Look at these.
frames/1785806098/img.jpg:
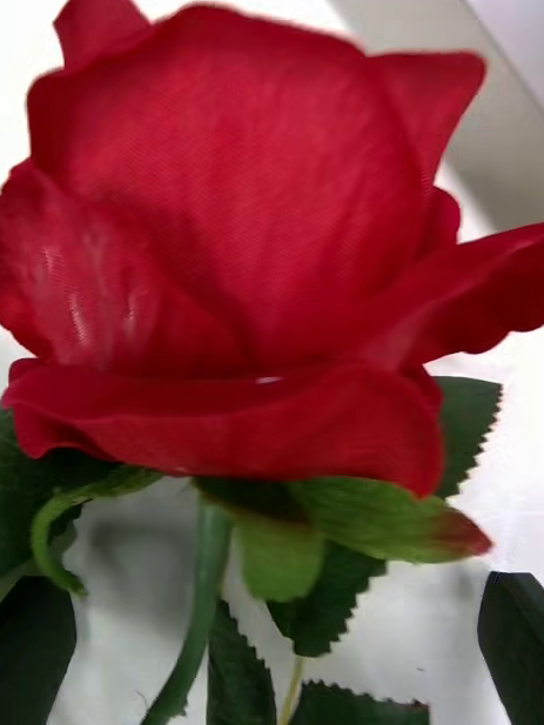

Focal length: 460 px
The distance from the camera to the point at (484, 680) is 110 mm.
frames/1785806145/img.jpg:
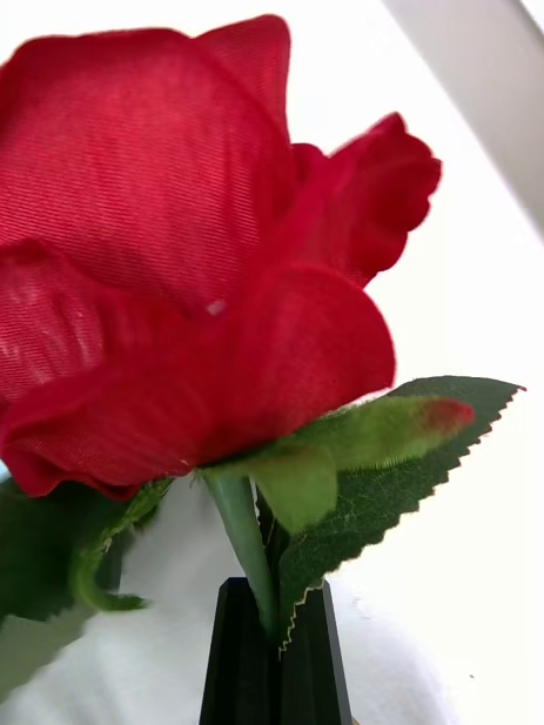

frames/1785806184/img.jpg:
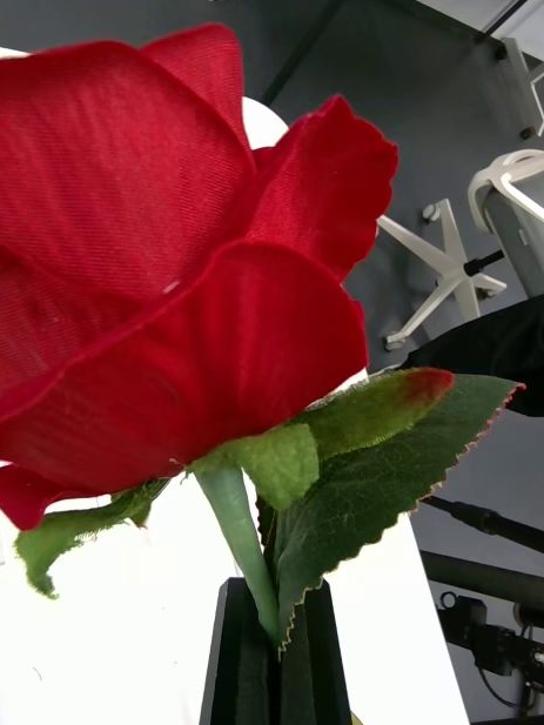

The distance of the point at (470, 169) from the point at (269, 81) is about 1032 mm.
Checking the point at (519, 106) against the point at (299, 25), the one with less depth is the point at (299, 25).
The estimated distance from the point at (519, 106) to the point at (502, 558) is 2293 mm.
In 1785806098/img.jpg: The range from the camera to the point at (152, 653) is 111 mm.
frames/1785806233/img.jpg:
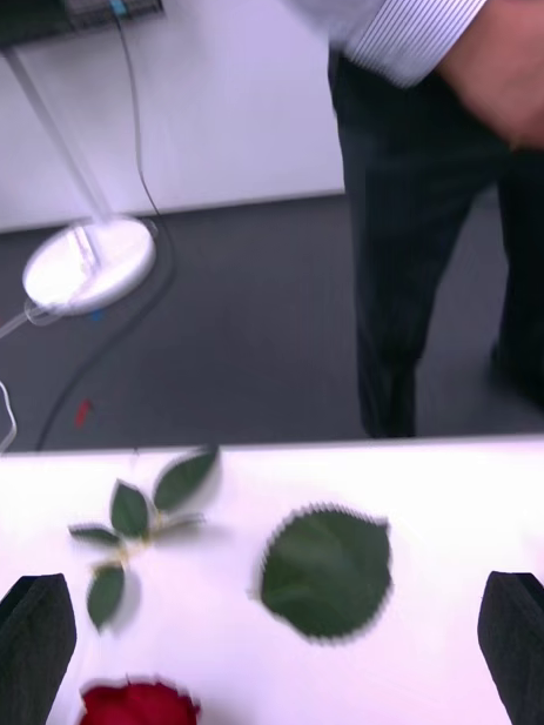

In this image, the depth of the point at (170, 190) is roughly 1962 mm.
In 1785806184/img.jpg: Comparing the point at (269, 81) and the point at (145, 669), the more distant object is the point at (269, 81).
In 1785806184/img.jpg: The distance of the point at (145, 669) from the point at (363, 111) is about 1904 mm.
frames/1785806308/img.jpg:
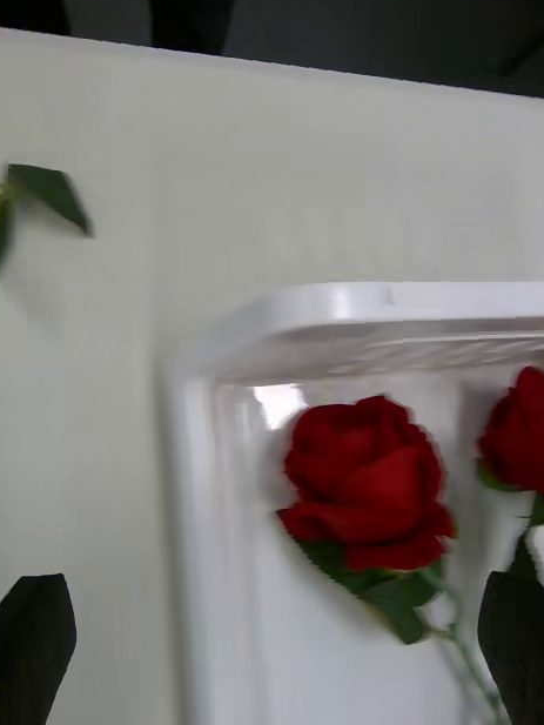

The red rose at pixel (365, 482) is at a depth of 200 mm.
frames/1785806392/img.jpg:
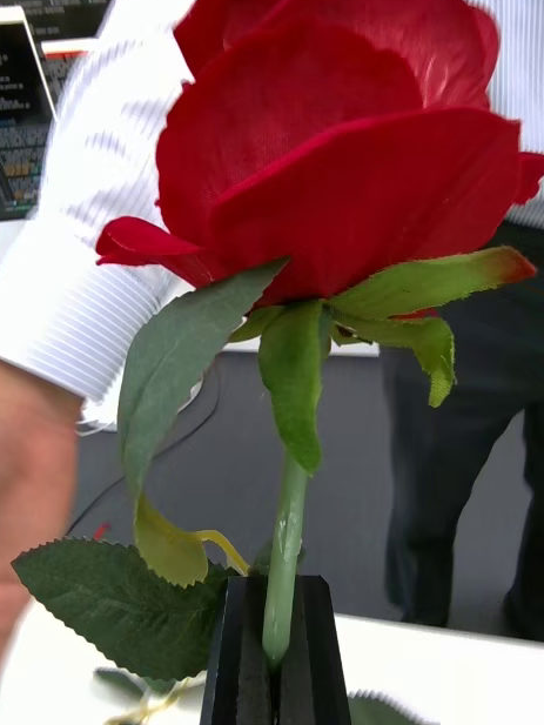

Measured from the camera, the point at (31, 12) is 1199 mm away.
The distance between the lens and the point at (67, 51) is 1252 mm.
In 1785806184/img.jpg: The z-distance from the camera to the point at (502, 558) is 1579 mm.
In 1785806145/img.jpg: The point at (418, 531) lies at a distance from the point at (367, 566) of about 16 mm.
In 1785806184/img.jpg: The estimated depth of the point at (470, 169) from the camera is 2034 mm.
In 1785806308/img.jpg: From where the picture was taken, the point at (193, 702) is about 237 mm away.
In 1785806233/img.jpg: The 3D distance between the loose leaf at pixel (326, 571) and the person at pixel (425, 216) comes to 461 mm.
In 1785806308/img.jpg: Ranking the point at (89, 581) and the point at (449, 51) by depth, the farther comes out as the point at (449, 51).
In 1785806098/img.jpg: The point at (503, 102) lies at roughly 104 mm from the camera.
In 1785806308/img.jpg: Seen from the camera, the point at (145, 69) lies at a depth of 266 mm.
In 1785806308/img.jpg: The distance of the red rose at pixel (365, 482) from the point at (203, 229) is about 165 mm.
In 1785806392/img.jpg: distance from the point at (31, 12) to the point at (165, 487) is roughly 1417 mm
